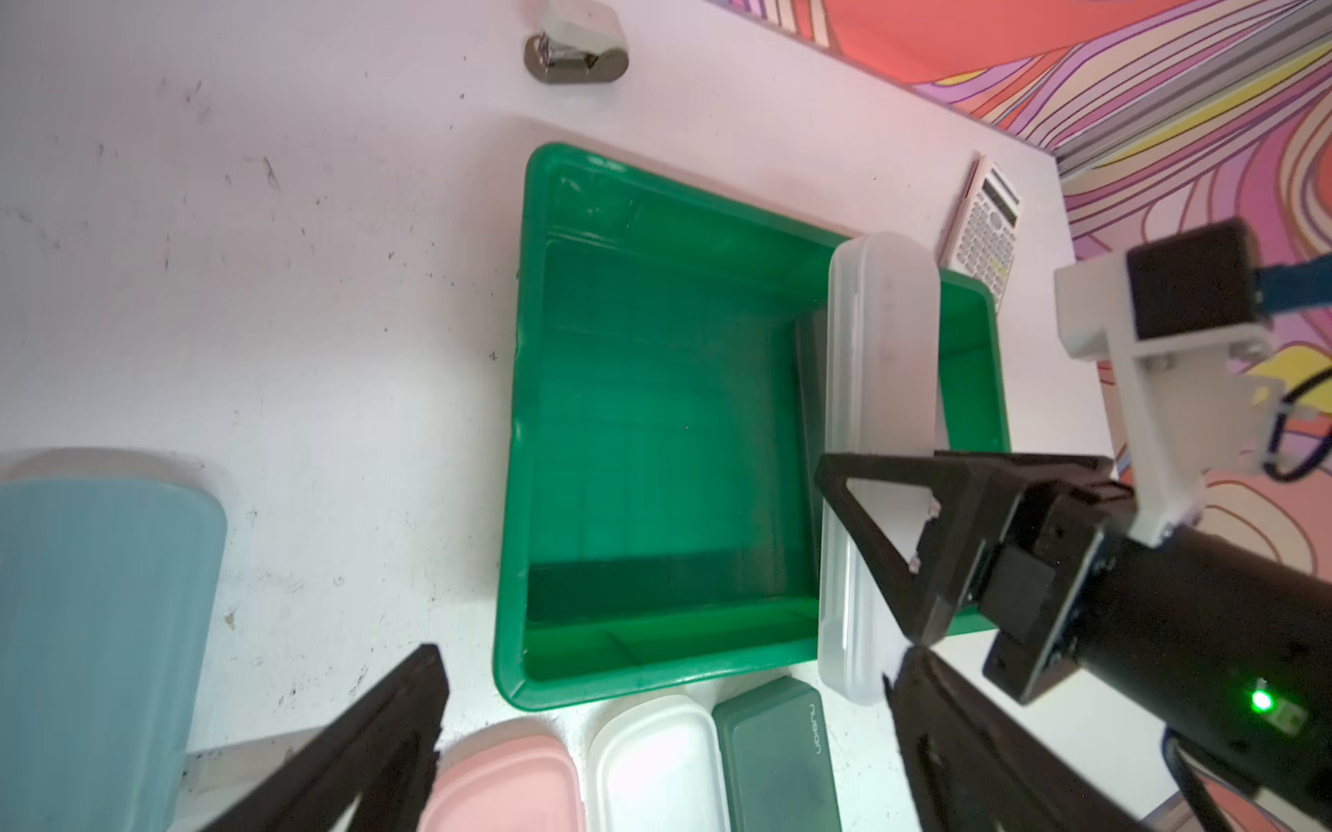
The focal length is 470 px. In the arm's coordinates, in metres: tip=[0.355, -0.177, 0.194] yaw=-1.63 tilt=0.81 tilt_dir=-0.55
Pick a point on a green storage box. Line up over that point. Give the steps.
Green storage box: at (659, 564)
Going straight down, the gripper lands at: (523, 579)
Error right in the picture ≈ 0.081 m
Error up in the picture ≈ 0.004 m
Picture right, in the arm's axes = (cos(yaw), sin(yaw)) = (cos(-1.63), sin(-1.63)) = (-0.059, -0.998)
Picture up, in the arm's axes = (-sin(yaw), cos(yaw)) = (0.998, -0.059)
Move = error right × picture right + error up × picture up = 0.081 × (-0.059, -0.998) + 0.004 × (0.998, -0.059) = (-0.001, -0.081) m
Goal = tip + move = (0.355, -0.177) + (-0.001, -0.081) = (0.354, -0.258) m
Length of the move = √((-0.001)² + (-0.081)²) = 0.081 m
Lined up already (within 0.02 m)? 0.081 ≥ 0.02, so no
